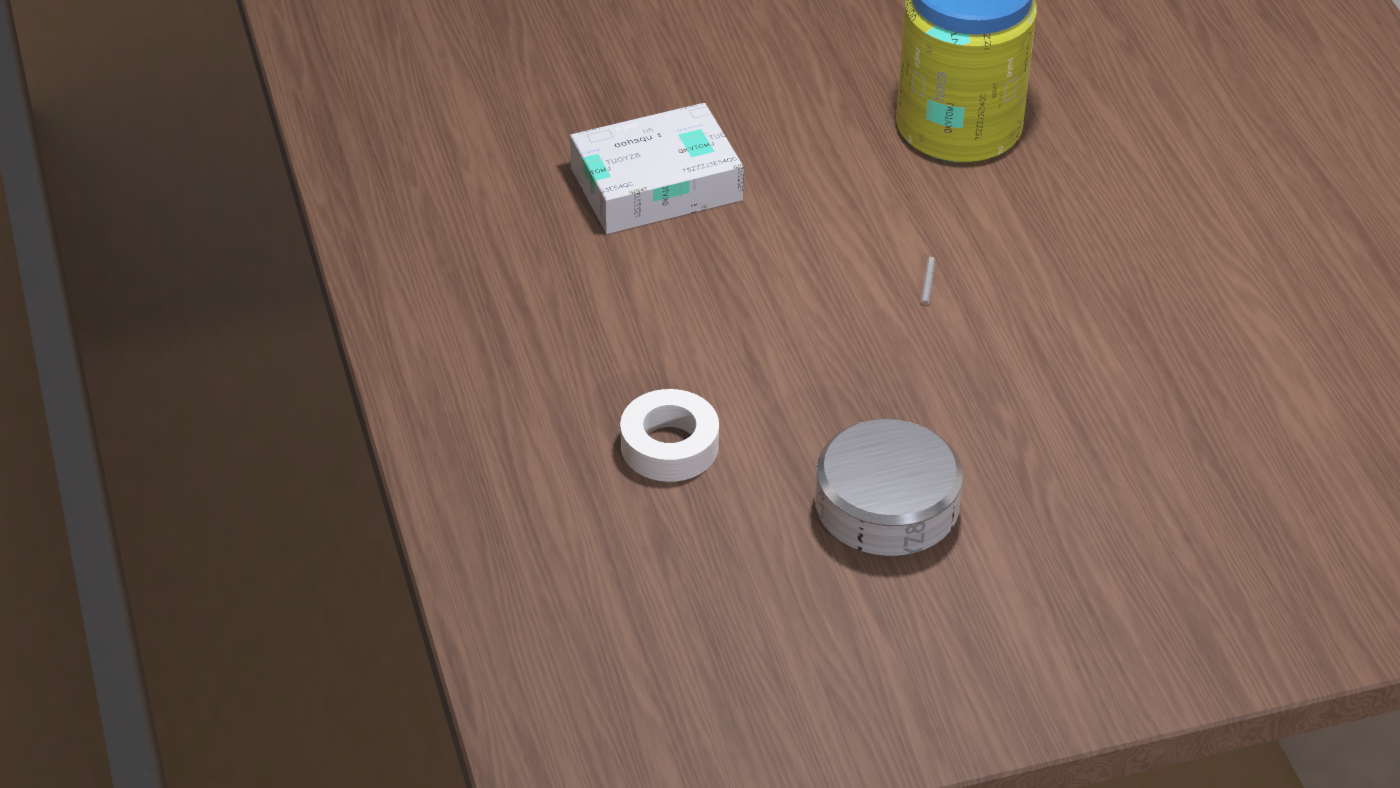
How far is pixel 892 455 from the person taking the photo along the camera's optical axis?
162.5 centimetres

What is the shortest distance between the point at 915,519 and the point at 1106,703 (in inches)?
5.96

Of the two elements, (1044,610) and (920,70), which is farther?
(920,70)

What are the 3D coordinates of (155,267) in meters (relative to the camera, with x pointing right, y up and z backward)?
(-0.606, 0.141, -3.097)

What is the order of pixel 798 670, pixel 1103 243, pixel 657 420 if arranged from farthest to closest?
pixel 1103 243 → pixel 657 420 → pixel 798 670

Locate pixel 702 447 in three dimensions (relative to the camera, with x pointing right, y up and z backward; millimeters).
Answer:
(1, -32, -1650)

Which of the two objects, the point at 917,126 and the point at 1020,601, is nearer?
the point at 1020,601

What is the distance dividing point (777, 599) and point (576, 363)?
8.91 inches

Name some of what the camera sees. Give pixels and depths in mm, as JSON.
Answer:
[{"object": "can", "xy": [888, 487], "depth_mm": 1607}]

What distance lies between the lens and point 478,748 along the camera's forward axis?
4.970 ft

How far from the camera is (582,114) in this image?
1897 millimetres

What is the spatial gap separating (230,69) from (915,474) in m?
1.914

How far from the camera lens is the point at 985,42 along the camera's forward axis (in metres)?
1.788

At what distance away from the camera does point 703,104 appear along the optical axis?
1858mm

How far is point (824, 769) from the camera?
1.507 m

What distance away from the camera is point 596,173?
1.807 meters

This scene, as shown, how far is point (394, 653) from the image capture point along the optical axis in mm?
2709

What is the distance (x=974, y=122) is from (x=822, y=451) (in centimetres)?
31.3
